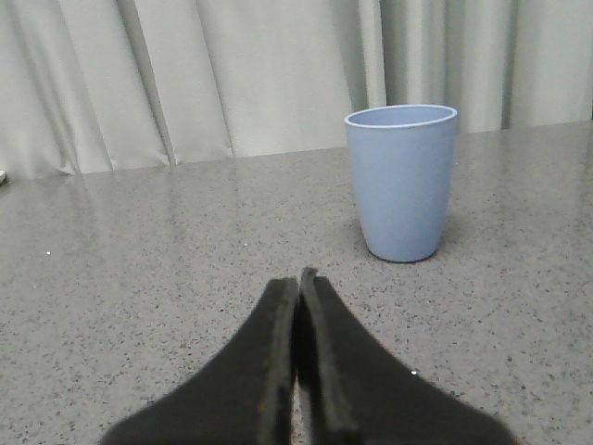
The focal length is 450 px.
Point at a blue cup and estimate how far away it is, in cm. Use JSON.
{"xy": [400, 144], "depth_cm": 29.5}
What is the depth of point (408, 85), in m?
0.686
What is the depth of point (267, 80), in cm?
65.6
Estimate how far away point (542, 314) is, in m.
0.266
